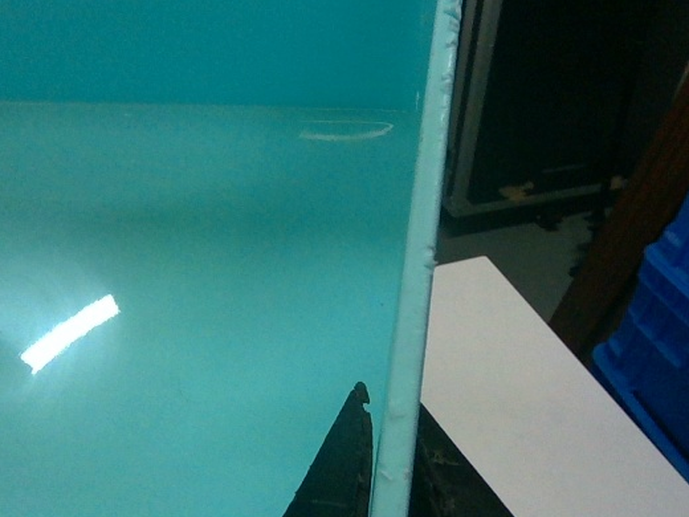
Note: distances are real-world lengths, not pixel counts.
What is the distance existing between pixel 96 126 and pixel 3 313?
0.076 m

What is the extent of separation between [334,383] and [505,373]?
0.361 m

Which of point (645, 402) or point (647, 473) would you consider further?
point (645, 402)

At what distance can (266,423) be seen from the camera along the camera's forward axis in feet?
0.510

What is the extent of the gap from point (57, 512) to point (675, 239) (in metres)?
0.540

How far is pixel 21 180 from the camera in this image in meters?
0.198

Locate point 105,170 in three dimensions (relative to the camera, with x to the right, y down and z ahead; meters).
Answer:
(-0.088, -0.032, 0.195)

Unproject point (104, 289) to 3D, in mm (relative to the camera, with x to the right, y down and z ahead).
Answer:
(-82, 11, 179)

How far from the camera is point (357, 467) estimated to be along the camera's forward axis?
75mm

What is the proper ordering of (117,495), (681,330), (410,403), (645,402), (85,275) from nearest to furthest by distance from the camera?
(410,403) → (117,495) → (85,275) → (681,330) → (645,402)

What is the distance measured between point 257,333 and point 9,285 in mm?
94

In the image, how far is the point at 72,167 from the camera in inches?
7.75

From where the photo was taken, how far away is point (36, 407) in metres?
0.167

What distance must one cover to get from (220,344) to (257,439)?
3.2 centimetres

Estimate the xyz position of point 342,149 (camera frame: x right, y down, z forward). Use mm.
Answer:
(-1, -38, 185)

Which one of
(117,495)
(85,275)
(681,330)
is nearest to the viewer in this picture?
(117,495)

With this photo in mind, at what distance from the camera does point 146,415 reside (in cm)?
16.1

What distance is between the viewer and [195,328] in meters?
0.170

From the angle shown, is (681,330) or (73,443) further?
(681,330)

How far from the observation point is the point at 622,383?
60.8 cm

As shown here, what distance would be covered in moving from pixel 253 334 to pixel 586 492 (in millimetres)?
348

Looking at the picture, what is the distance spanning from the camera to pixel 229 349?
165 mm

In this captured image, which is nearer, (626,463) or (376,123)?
(376,123)
